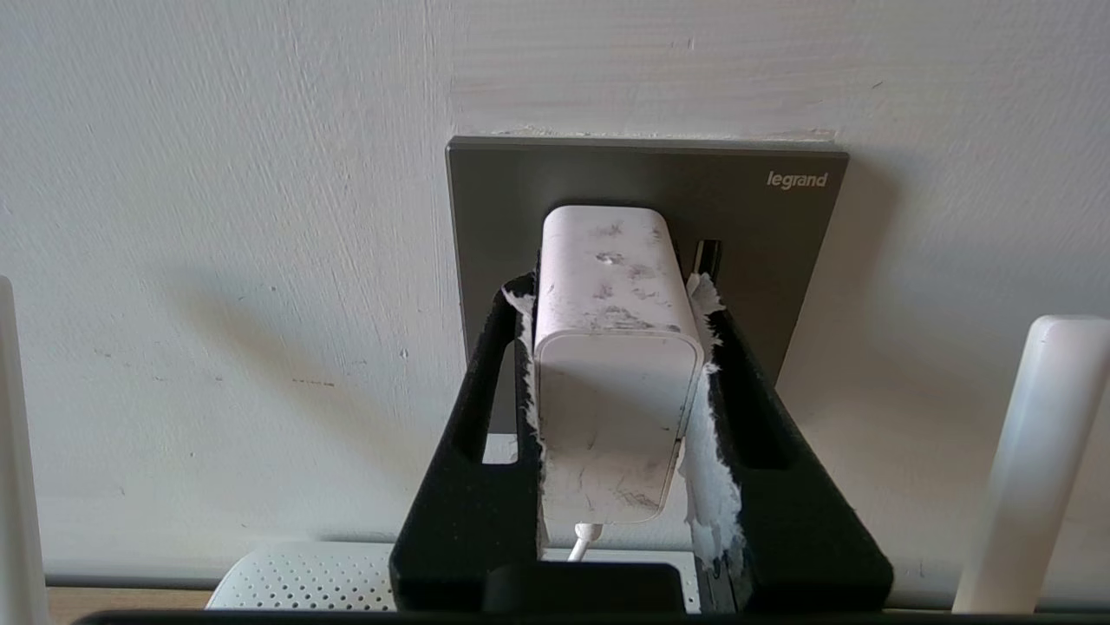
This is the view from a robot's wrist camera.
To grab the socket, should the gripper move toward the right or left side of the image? right
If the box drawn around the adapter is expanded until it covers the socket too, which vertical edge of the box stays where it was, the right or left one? left
